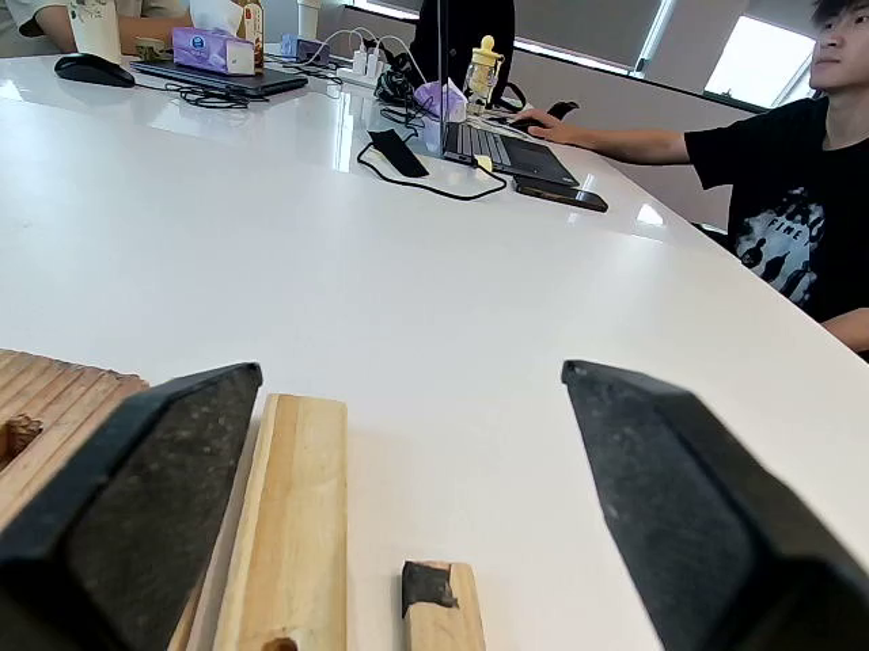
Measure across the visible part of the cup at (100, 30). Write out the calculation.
Actual size ≈ 6.8 cm
Opposite edges: (73, 34), (116, 29)
Size in the image = √((116 - 73)² + (34 - 29)²) = 43 px
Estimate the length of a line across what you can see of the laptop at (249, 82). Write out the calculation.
Actual size ≈ 29.1 cm
Opposite edges: (154, 75), (303, 86)
Size in the image = √((303 - 154)² + (86 - 75)²) = 149 px
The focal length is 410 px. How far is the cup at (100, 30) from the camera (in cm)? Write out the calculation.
Distance from the camera = focal length · actual size / size in the image = 410 · 6.8 / 43 = 64.8 cm
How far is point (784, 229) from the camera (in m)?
0.80
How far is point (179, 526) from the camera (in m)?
0.07
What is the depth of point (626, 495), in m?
0.07
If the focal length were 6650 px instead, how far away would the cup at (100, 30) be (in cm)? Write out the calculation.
Distance from the camera = focal length · actual size / size in the image = 6650 · 6.8 / 43 = 1051.6 cm
